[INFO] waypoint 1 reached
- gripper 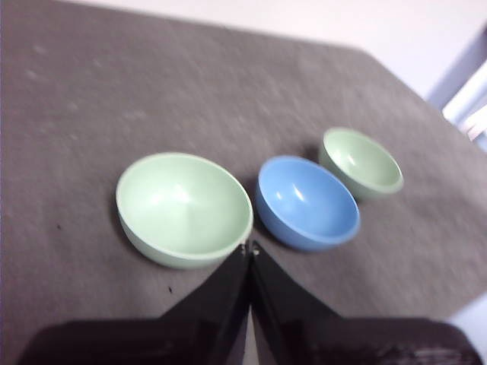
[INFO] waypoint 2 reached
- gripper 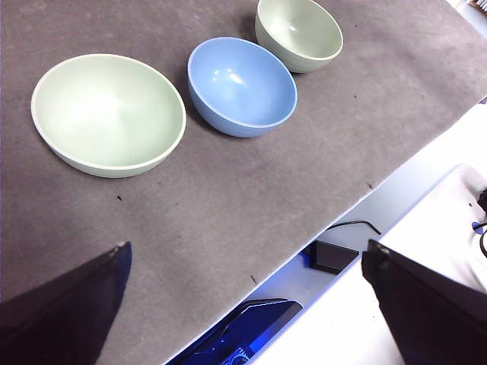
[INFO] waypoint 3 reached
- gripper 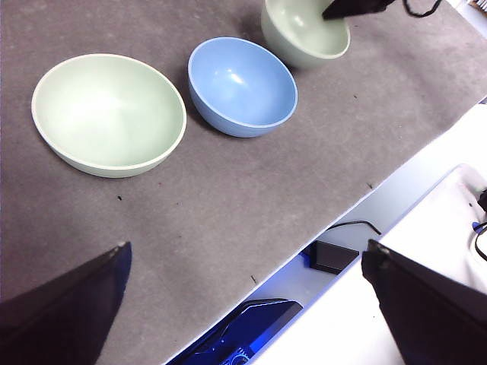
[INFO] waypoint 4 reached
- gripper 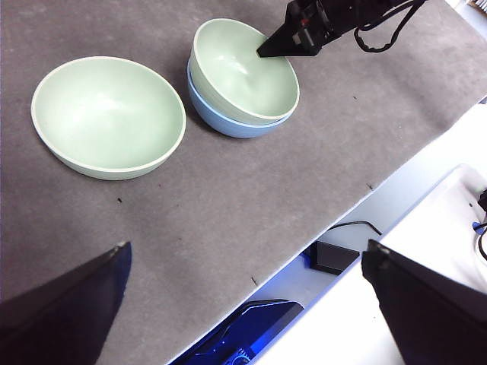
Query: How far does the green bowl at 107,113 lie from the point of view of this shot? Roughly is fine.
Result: 38 centimeters
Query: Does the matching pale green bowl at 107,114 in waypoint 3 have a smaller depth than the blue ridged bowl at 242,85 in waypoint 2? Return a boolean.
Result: True
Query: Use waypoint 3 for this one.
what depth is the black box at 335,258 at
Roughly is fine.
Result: 132 centimeters
